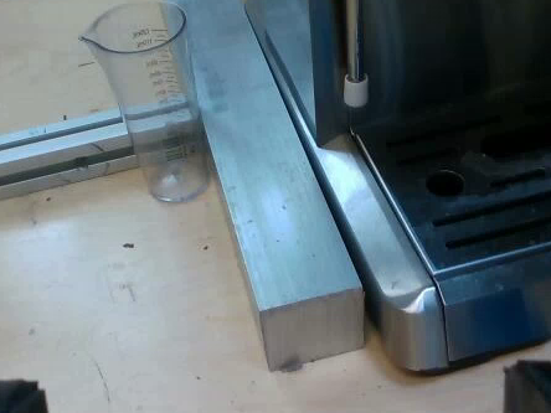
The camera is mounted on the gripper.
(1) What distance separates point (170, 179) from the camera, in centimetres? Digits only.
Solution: 46.3
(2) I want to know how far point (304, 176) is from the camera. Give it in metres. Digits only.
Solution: 0.406
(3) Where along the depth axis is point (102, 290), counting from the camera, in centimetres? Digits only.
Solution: 42.8
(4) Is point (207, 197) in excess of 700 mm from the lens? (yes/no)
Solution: no
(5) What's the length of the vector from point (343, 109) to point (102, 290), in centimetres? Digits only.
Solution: 17.0
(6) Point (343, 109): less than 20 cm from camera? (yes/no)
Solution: no
